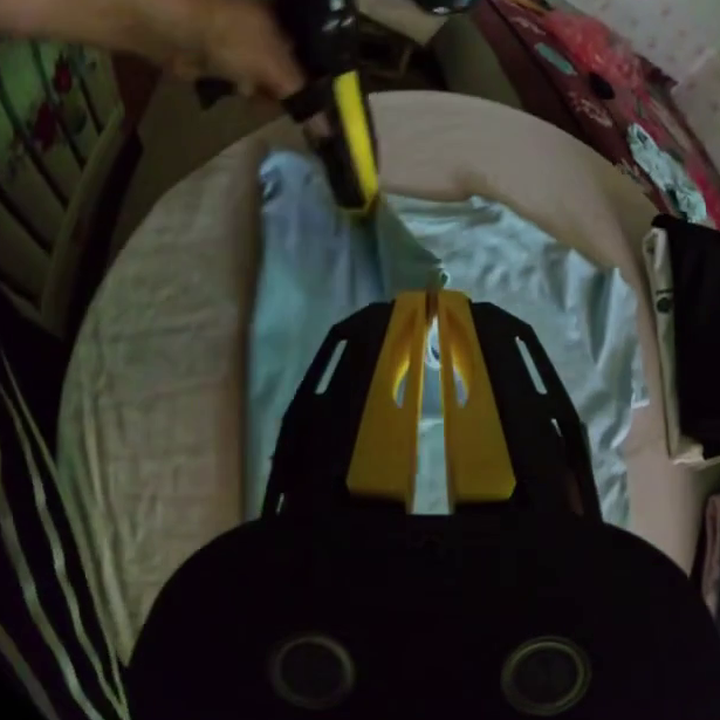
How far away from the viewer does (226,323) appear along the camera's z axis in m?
0.222

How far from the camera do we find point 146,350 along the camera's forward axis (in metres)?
0.208

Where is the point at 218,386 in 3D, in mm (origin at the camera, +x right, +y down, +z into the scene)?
(-94, 20, 213)

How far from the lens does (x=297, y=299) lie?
228mm

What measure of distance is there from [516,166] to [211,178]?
1.110 ft

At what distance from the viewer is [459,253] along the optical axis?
0.880 ft

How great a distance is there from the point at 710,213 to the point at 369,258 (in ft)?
4.711

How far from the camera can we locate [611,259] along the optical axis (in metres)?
0.323

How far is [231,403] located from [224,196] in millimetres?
161

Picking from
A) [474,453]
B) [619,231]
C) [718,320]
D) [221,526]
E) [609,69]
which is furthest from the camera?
[609,69]

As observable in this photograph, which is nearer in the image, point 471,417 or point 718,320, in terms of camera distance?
point 471,417

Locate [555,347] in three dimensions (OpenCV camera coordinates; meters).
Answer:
(0.180, -0.007, 0.271)

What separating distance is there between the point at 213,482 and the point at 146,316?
0.389 feet

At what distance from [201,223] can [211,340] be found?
94mm

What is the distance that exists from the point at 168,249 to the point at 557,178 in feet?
1.476

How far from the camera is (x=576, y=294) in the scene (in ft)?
0.934

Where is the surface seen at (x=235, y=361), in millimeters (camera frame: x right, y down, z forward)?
(-83, 3, 218)

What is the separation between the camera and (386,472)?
2.64 inches

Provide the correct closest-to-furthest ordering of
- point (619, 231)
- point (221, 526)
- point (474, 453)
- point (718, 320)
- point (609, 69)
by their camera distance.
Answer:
point (474, 453) → point (221, 526) → point (718, 320) → point (619, 231) → point (609, 69)

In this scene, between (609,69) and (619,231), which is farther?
(609,69)

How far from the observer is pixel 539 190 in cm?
31.9

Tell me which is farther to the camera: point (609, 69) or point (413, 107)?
point (609, 69)

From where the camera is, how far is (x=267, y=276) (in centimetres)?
22.5
